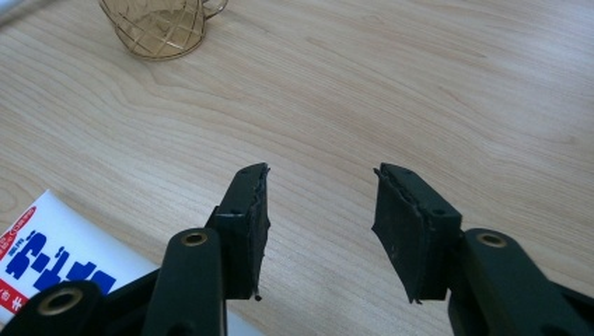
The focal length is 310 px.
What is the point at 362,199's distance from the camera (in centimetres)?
18.3

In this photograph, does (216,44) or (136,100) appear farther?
(216,44)

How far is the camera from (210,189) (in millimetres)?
183

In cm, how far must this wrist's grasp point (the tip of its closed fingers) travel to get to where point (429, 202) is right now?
4.3

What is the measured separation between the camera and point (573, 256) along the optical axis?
168 millimetres

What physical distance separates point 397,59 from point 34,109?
0.899ft

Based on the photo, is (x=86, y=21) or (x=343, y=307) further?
(x=86, y=21)

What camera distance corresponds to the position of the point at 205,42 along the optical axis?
25.5 centimetres

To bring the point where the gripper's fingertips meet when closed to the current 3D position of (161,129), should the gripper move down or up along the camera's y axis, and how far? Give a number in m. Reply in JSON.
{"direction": "up", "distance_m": 0.032}

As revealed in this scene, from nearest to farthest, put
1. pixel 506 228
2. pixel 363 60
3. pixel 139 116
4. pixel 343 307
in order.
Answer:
pixel 343 307 → pixel 506 228 → pixel 139 116 → pixel 363 60

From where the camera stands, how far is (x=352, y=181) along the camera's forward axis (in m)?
0.189

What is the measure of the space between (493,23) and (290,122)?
22.7 centimetres

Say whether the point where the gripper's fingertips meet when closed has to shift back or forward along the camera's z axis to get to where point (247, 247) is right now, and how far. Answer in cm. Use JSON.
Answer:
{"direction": "back", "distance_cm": 3.9}

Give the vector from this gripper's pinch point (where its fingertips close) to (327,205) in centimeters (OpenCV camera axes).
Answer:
(0.9, 1.6, 6.8)

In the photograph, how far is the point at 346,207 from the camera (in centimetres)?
18.0

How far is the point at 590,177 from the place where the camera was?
19.6 cm

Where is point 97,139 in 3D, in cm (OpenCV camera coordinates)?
(-13.2, -1.9, 20.0)

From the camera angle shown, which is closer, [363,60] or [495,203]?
[495,203]

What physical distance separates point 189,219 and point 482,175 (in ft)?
0.600

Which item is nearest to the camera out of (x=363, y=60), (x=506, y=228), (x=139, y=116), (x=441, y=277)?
(x=441, y=277)

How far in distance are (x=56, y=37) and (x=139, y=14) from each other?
0.098 meters

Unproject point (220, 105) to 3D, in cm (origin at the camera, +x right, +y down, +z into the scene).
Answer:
(-5.4, -4.5, 21.9)

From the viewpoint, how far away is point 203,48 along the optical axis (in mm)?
251

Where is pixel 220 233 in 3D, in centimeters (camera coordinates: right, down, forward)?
(-1.8, 1.6, 7.3)

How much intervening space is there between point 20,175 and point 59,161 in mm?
22

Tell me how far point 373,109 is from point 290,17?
126 millimetres

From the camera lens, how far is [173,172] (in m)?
0.189
